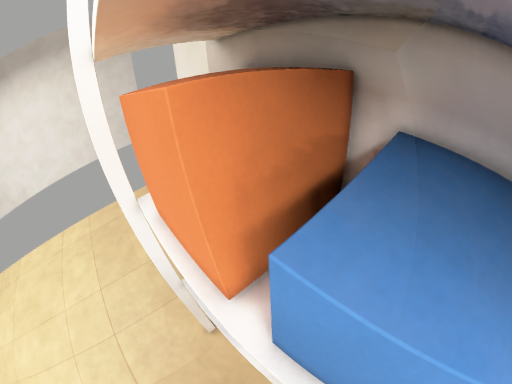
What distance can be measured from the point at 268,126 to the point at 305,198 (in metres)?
0.142

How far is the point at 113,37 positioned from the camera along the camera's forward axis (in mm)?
187

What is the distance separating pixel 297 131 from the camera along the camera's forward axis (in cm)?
22.0

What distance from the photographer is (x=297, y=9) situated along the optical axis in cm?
21.2

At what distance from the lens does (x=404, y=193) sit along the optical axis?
0.131m

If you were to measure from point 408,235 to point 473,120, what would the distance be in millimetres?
239

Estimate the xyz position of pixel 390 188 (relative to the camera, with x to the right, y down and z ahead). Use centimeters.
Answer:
(10.5, -0.3, 13.8)

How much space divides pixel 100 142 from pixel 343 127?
498 mm

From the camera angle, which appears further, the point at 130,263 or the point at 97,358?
the point at 130,263

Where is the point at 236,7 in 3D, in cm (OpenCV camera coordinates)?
(-2.6, -24.6, 19.7)

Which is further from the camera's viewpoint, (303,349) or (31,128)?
(31,128)

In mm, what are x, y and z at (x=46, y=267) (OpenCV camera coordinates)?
(-2303, 830, 1310)

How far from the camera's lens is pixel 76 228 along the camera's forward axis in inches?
72.50

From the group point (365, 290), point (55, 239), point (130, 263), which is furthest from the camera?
point (55, 239)

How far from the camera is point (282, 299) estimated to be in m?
0.115

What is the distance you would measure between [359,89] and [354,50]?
0.065 m

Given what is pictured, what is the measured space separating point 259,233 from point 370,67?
11.51 inches

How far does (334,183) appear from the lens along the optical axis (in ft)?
1.162

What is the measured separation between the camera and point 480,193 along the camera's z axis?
0.117 m

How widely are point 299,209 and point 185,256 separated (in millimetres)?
210

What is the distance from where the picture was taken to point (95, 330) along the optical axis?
0.923m

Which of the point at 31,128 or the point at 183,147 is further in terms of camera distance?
the point at 31,128

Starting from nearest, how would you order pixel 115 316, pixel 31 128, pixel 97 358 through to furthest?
pixel 97 358 < pixel 115 316 < pixel 31 128
